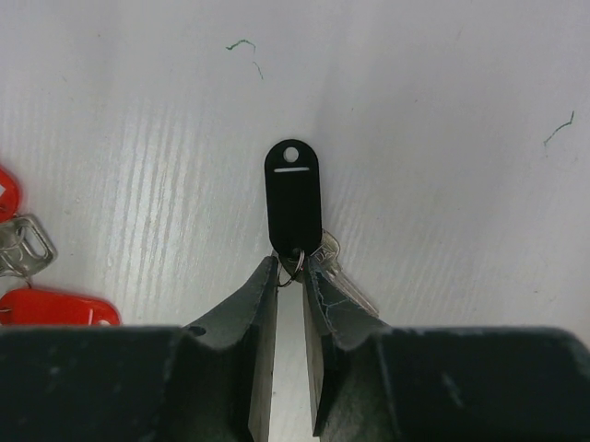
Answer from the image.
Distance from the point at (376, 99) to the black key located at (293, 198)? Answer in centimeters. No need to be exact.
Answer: roughly 5 centimeters
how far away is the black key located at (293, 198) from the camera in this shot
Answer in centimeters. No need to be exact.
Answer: roughly 15 centimeters
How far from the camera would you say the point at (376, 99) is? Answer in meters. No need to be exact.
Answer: roughly 0.14 meters
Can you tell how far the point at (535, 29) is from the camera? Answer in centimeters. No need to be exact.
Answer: roughly 14 centimeters
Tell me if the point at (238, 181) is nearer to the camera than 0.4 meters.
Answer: yes
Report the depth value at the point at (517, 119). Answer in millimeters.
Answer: roughly 147 millimeters
